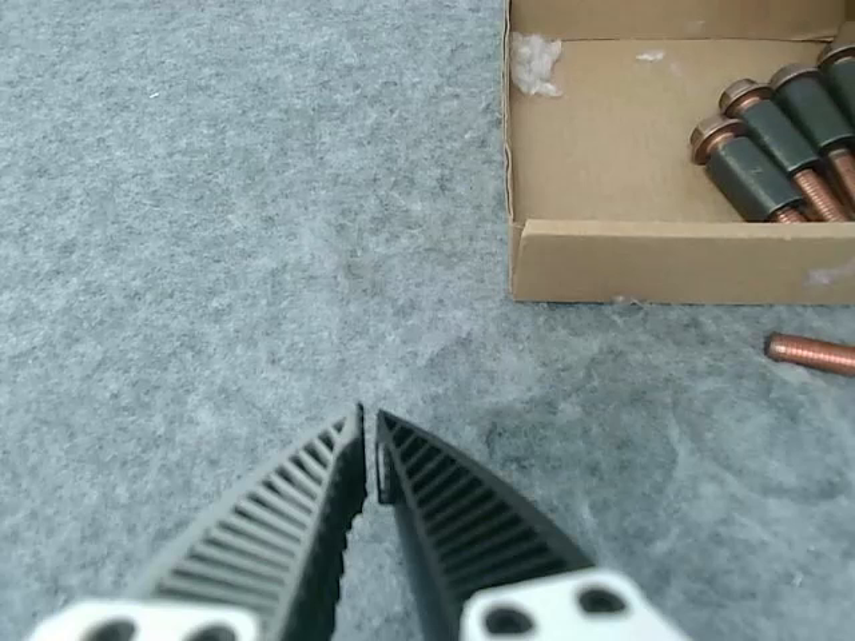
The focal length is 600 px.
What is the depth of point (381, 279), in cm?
22.0
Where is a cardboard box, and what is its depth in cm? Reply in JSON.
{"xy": [580, 183], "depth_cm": 24.2}
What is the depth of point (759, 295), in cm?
20.3
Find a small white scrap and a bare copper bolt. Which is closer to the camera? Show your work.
Small white scrap: at (536, 54), depth ~ 26.7 cm
Bare copper bolt: at (818, 354), depth ~ 19.2 cm
Depths: 19.2 < 26.7
Closer to the camera: bare copper bolt
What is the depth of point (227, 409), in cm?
20.0
